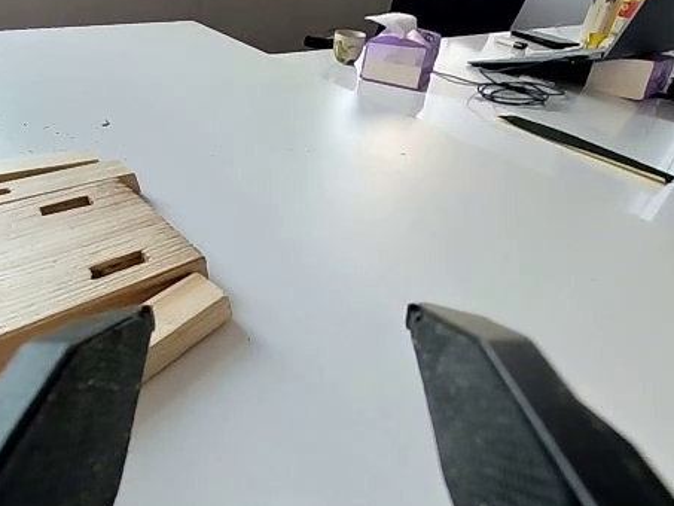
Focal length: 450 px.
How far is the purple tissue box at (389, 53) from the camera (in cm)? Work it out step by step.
Real span ~ 11.1 cm
Endpoints: (364, 49), (435, 62)
Span in the image = sqrt((435 - 364)**2 + (62 - 49)**2) = 72 px
Distance = focal length * real span / span in the image = 450 * 11.1 / 72 = 69.4 cm
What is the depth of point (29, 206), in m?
0.30
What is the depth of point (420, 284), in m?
0.32
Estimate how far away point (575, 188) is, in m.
0.47
